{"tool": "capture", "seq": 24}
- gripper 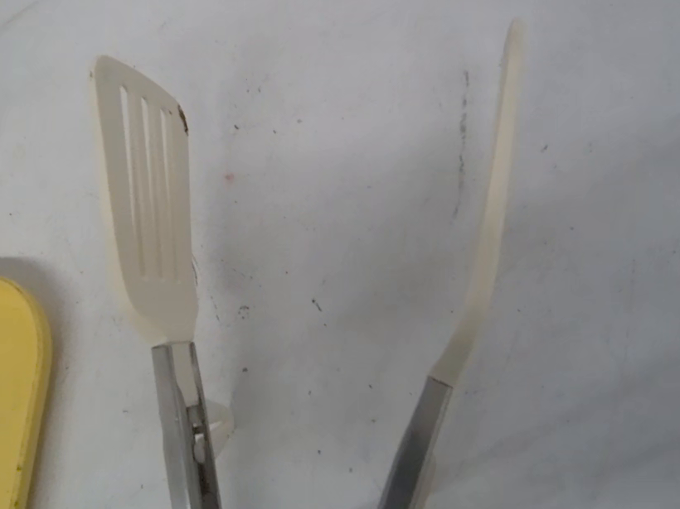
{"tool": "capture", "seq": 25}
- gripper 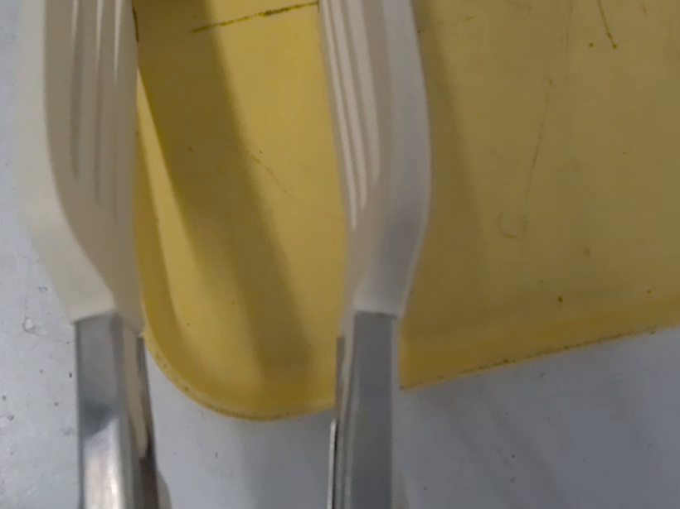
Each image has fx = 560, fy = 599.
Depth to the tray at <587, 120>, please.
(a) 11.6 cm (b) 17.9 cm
b
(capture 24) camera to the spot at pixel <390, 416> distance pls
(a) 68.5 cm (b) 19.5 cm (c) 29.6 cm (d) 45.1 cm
b
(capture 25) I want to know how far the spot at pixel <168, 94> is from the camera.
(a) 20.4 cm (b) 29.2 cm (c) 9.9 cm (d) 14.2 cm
d
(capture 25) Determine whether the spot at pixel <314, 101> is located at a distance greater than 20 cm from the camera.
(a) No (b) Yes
a
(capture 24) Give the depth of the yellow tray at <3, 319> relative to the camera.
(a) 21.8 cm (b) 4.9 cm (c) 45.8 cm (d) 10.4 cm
a
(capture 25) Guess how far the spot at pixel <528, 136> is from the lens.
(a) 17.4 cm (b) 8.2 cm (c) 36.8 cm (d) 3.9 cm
a
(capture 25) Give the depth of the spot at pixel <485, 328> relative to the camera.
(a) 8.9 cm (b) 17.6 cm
b
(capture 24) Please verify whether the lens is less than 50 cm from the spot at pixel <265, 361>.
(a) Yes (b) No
a
